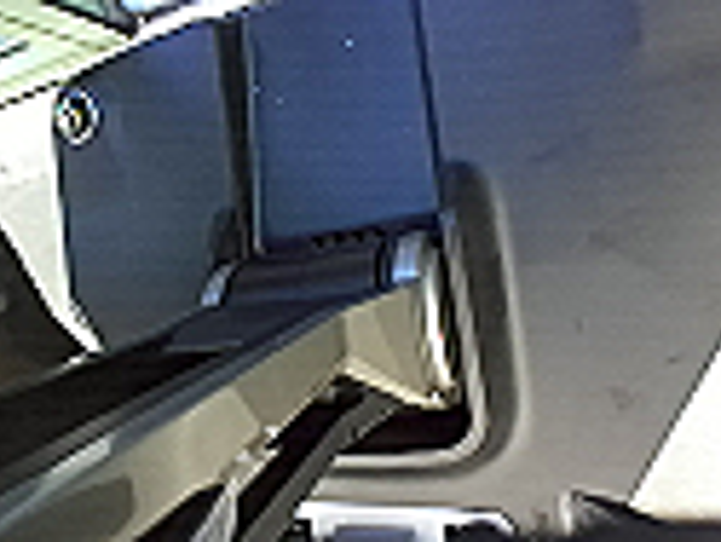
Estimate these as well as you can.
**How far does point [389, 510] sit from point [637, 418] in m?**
0.198

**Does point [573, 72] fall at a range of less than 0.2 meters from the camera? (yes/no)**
no

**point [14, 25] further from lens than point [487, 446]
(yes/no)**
yes

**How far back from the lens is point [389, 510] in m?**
0.424

